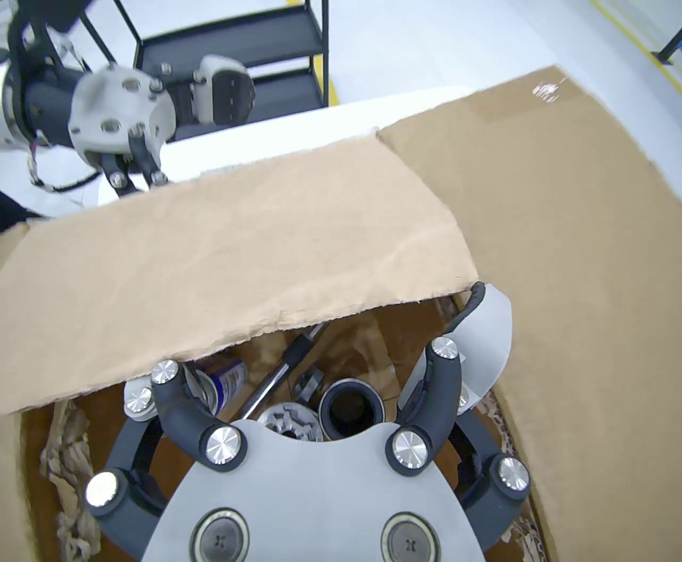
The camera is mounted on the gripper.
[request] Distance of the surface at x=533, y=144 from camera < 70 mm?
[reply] no
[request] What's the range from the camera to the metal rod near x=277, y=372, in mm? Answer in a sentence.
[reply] In this image, the depth of the metal rod near x=277, y=372 is roughly 232 mm.
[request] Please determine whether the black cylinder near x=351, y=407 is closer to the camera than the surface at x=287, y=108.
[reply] yes
